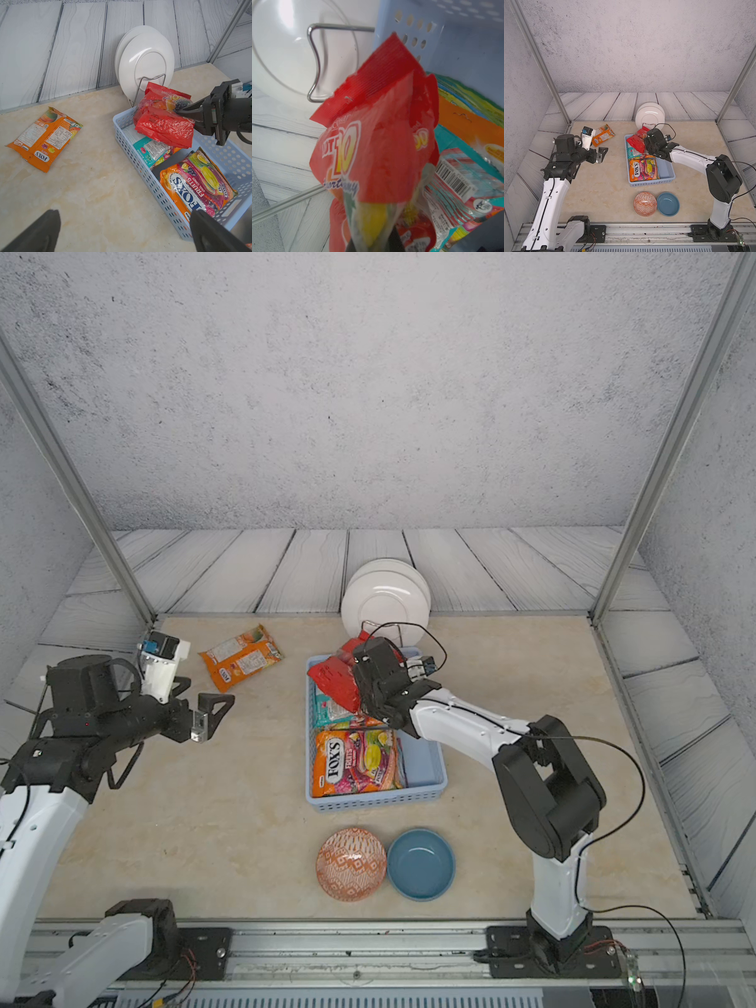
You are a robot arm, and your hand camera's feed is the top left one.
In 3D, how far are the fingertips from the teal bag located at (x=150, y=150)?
Approx. 0.291 m.
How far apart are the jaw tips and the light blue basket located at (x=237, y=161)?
Approx. 0.428 m.
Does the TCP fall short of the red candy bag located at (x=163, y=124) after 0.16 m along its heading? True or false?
True.
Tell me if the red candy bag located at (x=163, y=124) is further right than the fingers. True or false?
True.
